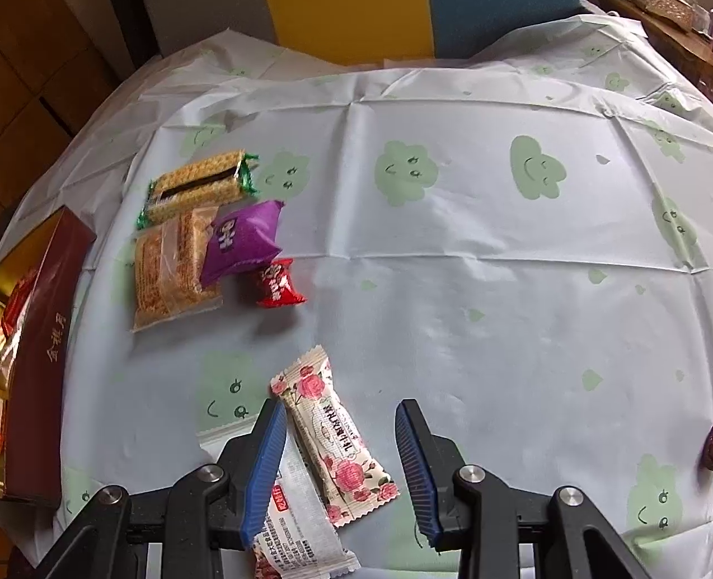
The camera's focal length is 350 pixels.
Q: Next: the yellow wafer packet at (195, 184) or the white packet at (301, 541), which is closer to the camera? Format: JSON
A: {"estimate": "white packet"}
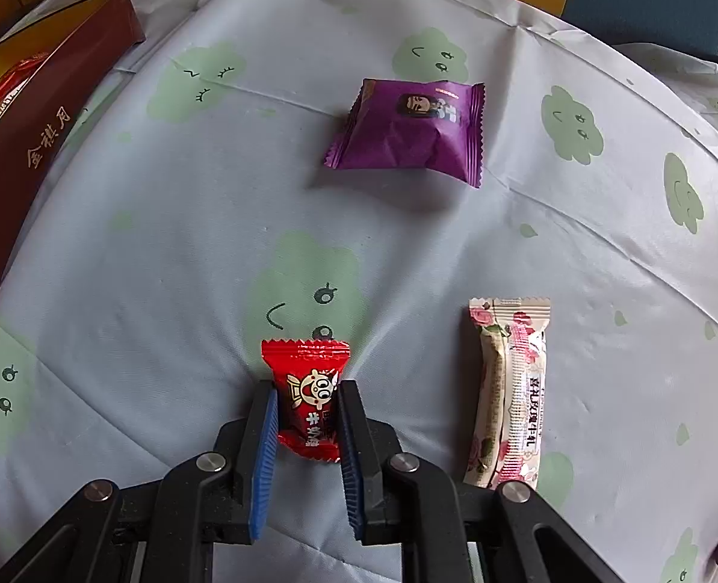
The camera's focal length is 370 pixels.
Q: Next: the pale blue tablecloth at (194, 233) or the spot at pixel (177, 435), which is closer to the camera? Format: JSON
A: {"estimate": "spot at pixel (177, 435)"}
